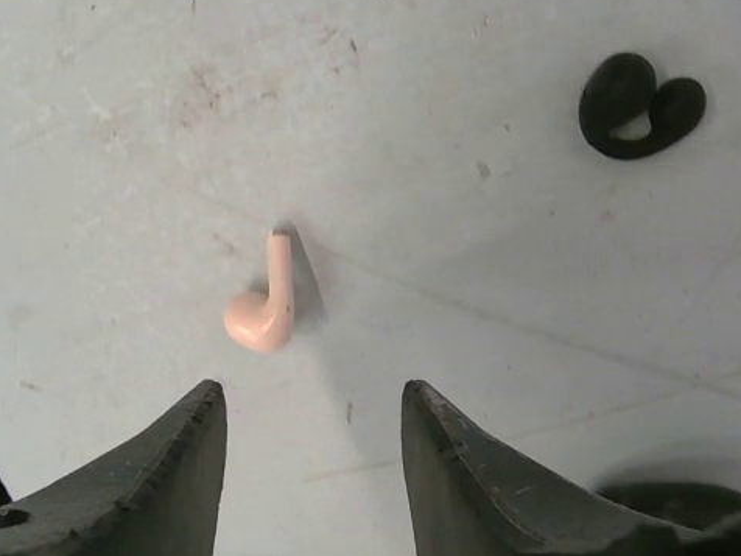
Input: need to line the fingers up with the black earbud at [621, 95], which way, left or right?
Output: Right.
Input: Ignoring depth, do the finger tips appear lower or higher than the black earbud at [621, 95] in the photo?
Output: Lower.
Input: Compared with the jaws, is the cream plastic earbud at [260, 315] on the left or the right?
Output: Left.
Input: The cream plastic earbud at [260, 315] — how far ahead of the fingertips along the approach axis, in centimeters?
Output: 3.5 cm.
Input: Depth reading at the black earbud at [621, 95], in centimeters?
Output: 14.9 cm.
